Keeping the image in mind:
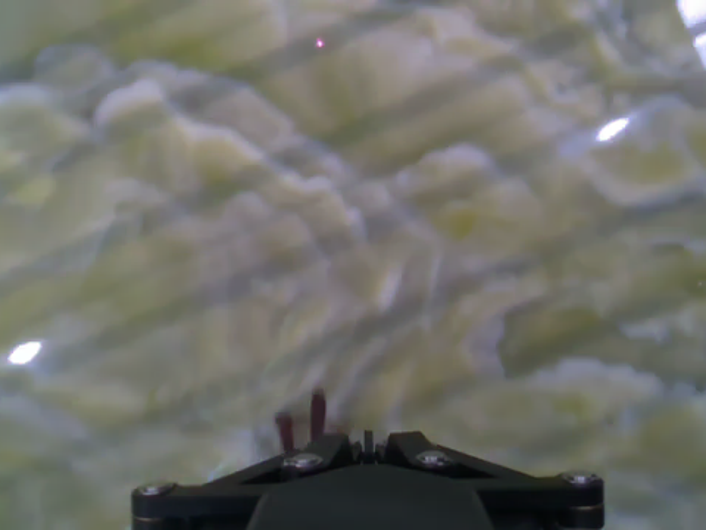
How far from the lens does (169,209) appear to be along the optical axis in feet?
0.931

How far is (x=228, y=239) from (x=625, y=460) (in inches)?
7.62

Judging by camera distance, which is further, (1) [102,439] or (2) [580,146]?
(1) [102,439]

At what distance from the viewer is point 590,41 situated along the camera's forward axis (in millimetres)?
269

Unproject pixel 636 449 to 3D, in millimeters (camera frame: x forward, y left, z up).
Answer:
(281, -121, -79)

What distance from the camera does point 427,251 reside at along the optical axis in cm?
27.9

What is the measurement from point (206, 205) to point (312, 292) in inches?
2.27

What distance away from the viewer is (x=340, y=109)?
0.908 feet

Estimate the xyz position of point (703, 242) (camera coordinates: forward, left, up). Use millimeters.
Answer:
(273, -147, 10)

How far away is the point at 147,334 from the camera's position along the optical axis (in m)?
0.288

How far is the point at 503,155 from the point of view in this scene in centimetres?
27.5

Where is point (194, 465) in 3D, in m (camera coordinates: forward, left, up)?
(0.291, 0.068, -0.086)

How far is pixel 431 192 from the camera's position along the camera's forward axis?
277 millimetres

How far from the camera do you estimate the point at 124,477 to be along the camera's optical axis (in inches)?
11.56

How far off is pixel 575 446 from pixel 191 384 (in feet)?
0.546

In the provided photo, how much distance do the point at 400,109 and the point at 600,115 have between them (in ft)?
0.272

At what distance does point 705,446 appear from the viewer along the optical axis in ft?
0.915

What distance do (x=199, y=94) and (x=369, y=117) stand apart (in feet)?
0.235

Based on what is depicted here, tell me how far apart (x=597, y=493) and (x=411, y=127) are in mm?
188
